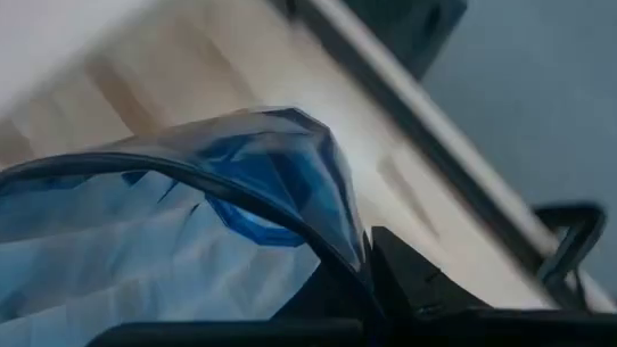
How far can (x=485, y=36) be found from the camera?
124.0 cm

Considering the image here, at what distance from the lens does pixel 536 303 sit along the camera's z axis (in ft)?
1.200

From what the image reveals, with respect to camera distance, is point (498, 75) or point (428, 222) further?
point (498, 75)

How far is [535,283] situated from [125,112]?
476 millimetres

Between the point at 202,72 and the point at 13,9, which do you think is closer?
the point at 13,9

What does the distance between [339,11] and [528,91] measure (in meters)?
1.078

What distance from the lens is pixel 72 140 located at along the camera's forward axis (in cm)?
41.3

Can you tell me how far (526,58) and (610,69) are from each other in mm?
287

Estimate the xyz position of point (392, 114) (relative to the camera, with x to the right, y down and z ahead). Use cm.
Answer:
(9.2, -6.5, 40.4)

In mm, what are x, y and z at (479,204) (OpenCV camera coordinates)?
(182, 33, 383)

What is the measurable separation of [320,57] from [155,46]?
0.621 ft

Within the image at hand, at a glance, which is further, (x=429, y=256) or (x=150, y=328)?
(x=429, y=256)

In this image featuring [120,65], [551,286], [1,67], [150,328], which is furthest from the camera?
[120,65]

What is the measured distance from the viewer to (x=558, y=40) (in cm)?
123.5

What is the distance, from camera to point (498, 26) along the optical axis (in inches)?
48.96

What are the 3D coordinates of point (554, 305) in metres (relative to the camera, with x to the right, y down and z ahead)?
(0.253, 0.136, 0.365)

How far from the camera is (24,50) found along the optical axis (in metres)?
0.277

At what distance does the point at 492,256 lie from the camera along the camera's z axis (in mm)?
376

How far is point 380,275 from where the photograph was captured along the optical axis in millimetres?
85

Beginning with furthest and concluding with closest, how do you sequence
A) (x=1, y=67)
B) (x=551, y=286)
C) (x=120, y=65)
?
(x=120, y=65) > (x=551, y=286) > (x=1, y=67)

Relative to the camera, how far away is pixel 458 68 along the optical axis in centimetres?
121.7

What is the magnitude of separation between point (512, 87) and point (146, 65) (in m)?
1.198

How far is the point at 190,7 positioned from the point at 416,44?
49.6 centimetres
